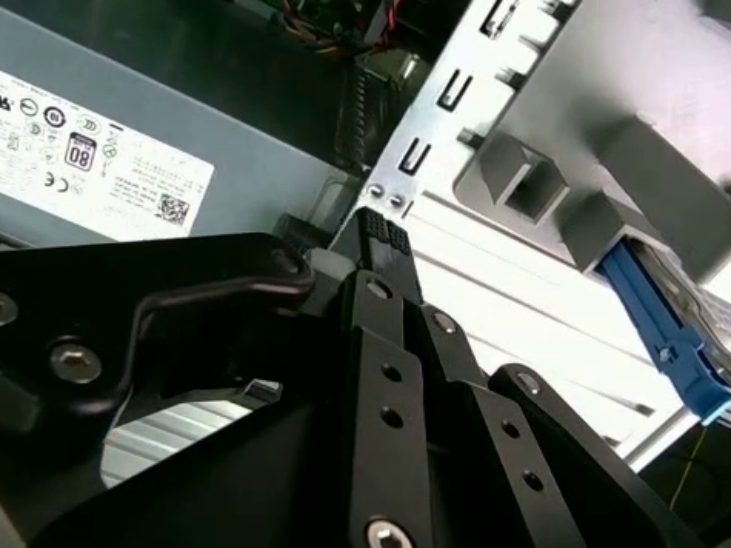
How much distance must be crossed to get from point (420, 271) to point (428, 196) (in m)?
0.055

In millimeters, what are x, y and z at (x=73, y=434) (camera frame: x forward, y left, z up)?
(67, 33, -18)

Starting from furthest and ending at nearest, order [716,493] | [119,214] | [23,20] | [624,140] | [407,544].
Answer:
1. [716,493]
2. [624,140]
3. [119,214]
4. [23,20]
5. [407,544]

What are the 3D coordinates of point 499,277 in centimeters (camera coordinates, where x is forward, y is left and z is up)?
(41.2, -8.9, -0.3)

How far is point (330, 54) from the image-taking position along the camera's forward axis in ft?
1.024

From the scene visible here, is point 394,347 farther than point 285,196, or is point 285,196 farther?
point 285,196

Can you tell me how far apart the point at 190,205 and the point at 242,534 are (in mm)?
159

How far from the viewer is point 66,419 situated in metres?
0.065

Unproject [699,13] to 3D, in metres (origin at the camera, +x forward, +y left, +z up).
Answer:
(0.319, -0.170, 0.133)

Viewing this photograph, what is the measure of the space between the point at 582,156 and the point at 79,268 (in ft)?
1.079

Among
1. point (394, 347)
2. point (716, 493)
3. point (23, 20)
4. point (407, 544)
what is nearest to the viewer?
point (407, 544)

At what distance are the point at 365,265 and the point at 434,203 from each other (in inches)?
9.83

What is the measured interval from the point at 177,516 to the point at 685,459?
182.7cm

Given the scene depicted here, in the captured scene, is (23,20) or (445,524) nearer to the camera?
(445,524)

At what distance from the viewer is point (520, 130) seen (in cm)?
35.3

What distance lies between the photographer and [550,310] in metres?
0.426

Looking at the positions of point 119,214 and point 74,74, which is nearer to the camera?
point 74,74

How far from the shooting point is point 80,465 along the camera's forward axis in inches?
2.77

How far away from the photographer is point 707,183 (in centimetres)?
26.8

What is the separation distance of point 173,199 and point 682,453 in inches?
68.11

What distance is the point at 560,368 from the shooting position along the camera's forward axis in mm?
453

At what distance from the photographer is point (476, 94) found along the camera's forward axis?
0.174m

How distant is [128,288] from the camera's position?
0.086m
